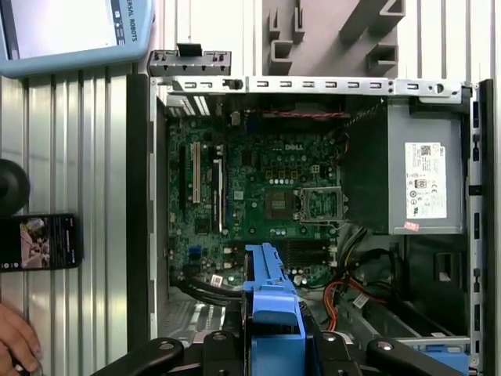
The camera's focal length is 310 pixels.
Weighing the motherboard at pixel (258, 197) against point (133, 150) for camera distance, the nearer is point (133, 150).
Measured from the camera, the closer of the screen at pixel (71, 32) and the carrier at pixel (270, 301) is the carrier.
The straight-line distance between point (307, 168) and the motherboard at pixel (258, 197) is 83 millimetres.
Relative to the camera, the phone at pixel (43, 242) sits at a depth of 440 millimetres.
